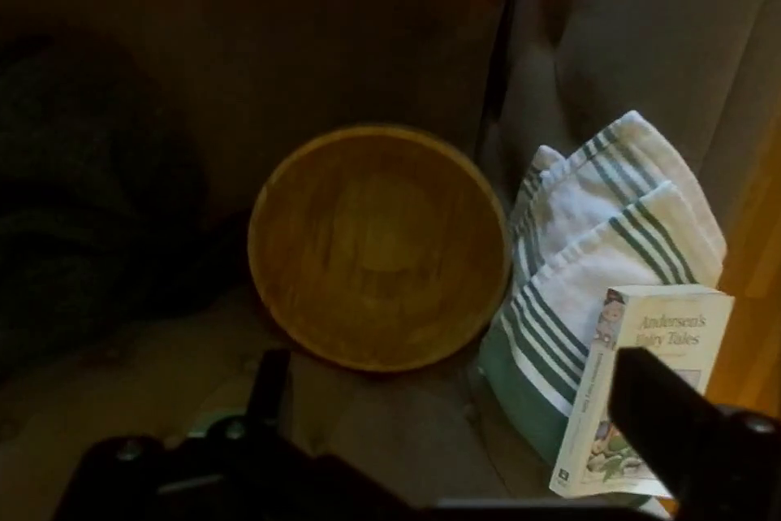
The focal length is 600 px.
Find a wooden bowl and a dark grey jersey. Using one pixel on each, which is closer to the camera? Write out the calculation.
Wooden bowl: at (381, 245), depth ≈ 74.3 cm
Dark grey jersey: at (6, 219), depth ≈ 51.6 cm
Comparison: 51.6 < 74.3
Closer: dark grey jersey
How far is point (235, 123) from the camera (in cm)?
67.3
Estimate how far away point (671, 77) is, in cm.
46.4
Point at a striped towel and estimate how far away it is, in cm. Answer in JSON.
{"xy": [624, 236], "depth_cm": 49.8}
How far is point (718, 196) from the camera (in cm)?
50.9
